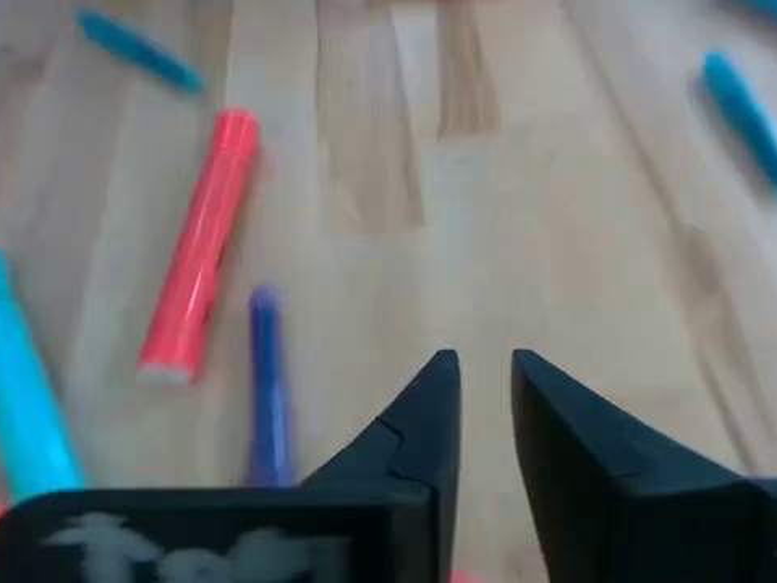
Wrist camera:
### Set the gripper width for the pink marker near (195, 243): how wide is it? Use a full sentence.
Width-wise, the pink marker near (195, 243) comes in at 1.7cm.

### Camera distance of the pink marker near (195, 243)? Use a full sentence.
The pink marker near (195, 243) lies at roughly 19.6cm from the camera.

